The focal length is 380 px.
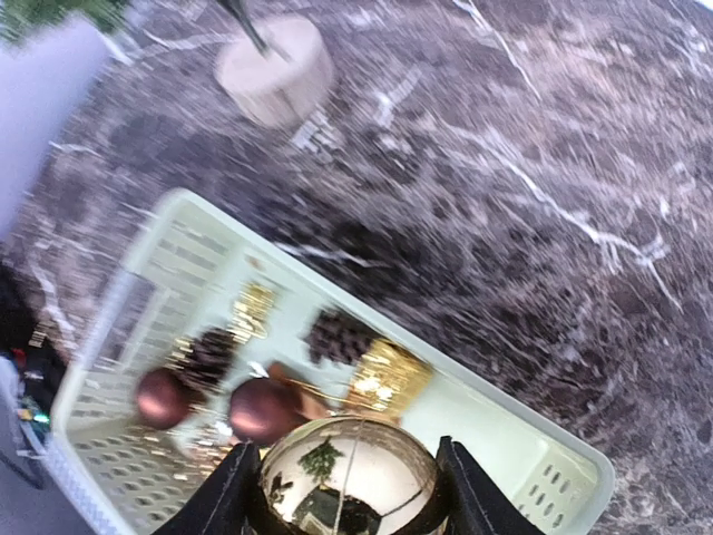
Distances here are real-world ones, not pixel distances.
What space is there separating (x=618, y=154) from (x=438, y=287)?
181 mm

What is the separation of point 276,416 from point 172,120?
1.059 ft

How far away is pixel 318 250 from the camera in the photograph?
0.914ft

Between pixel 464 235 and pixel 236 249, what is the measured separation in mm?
167

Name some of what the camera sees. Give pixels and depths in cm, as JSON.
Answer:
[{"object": "shiny gold ball", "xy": [348, 474], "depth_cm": 6.8}]

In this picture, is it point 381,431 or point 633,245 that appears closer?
point 381,431

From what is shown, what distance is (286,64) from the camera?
27.1cm

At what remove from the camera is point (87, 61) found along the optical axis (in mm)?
457

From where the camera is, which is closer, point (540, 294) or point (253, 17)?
point (540, 294)

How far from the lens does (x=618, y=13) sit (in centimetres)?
26.0

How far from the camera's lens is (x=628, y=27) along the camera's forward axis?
25.5 centimetres

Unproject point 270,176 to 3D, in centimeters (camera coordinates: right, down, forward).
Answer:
(-6.3, -7.6, 30.6)

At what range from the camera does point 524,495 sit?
186 millimetres

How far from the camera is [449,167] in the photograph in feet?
0.878

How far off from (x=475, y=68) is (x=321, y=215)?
0.184 m

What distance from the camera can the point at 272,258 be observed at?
0.633 ft

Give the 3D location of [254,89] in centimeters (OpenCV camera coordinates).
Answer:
(-7.2, -14.0, 27.2)

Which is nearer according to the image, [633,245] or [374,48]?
[633,245]
